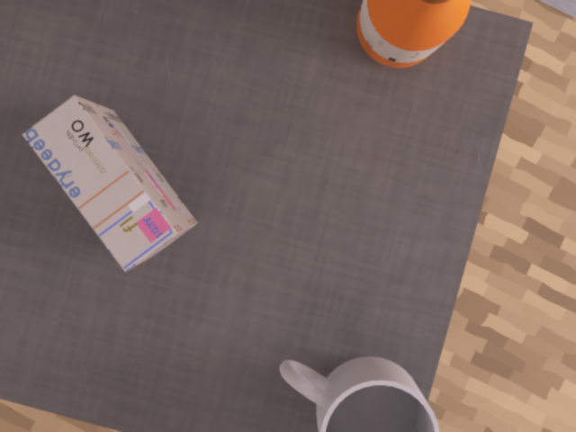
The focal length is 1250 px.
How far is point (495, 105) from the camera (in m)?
0.882
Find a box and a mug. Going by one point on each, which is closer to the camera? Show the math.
Box: pixel (110, 180), depth: about 71.7 cm
Mug: pixel (364, 402), depth: about 88.4 cm
Comparison: 71.7 < 88.4
Answer: box
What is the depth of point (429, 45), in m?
0.742
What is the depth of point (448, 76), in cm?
88.1
